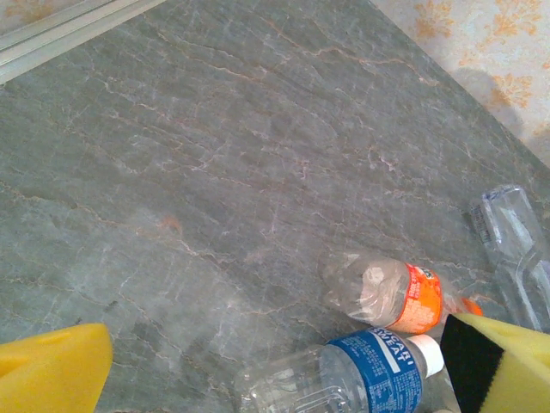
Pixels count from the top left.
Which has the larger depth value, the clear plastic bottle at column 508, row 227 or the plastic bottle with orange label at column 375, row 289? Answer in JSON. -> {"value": "clear plastic bottle"}
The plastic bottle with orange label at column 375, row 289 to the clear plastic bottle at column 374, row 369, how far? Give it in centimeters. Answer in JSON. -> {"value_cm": 5.5}
